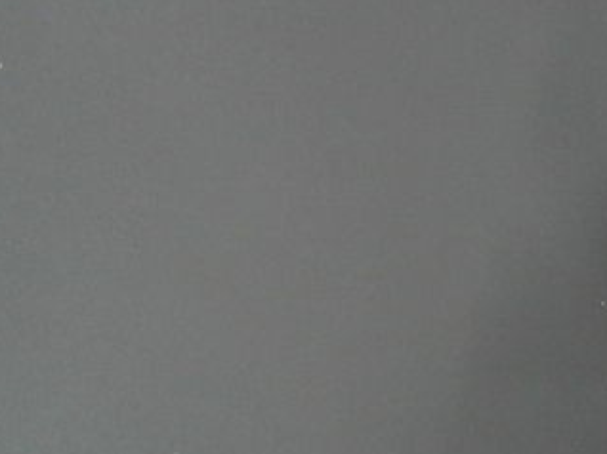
<question>How far is the spot at (191, 88) from the spot at (174, 271), in cm?</question>
<answer>7</answer>
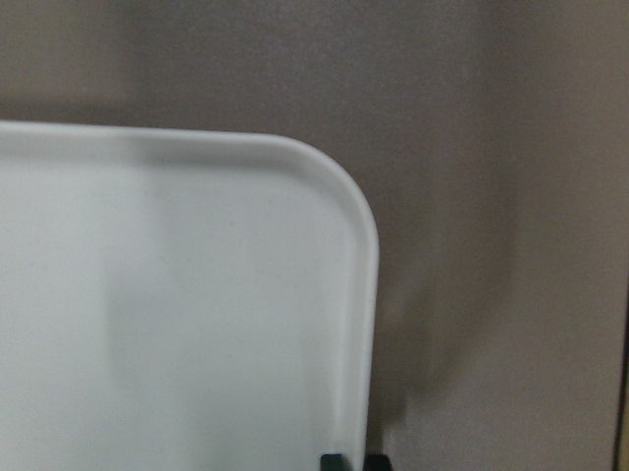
<question>How far is the spot at (217, 325) from the spot at (446, 294), in cm?</question>
<answer>8</answer>
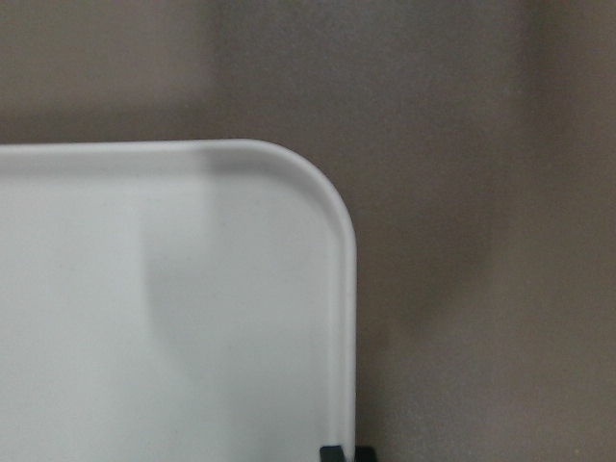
<question>How far is the spot at (251, 448) from the spot at (366, 51), in cm?</question>
<answer>15</answer>
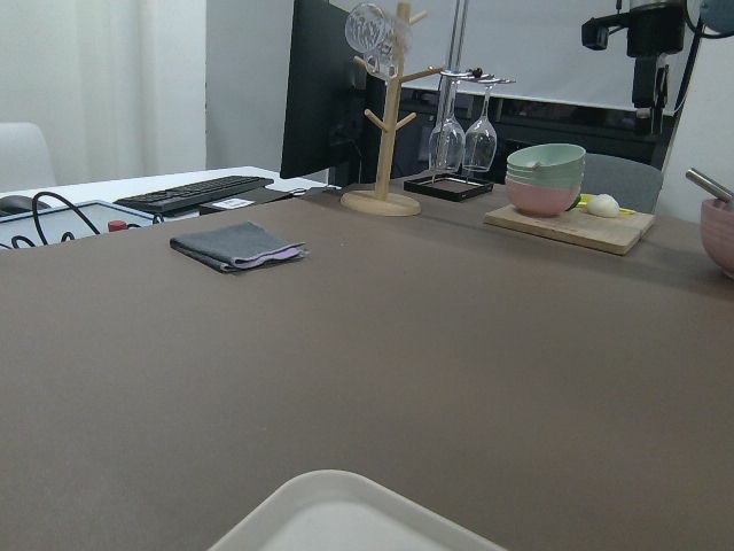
<question>How far is the spot at (137, 317) from the spot at (466, 526), in cm?</question>
<answer>33</answer>
